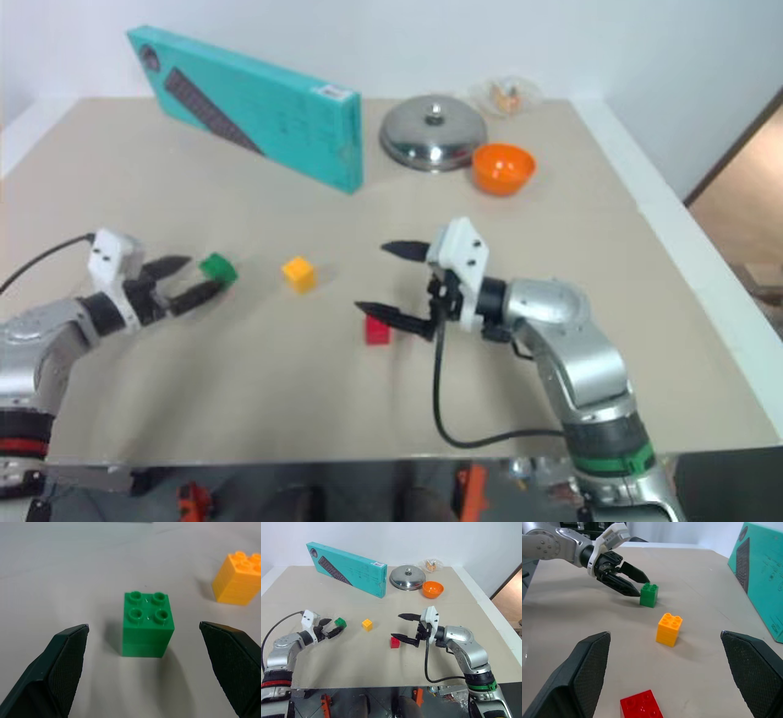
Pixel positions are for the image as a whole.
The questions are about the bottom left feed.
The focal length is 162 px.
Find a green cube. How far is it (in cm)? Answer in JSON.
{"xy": [147, 621], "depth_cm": 10.2}
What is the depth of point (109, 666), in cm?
12.0
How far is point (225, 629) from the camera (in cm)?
7.8
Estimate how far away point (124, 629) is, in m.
0.100
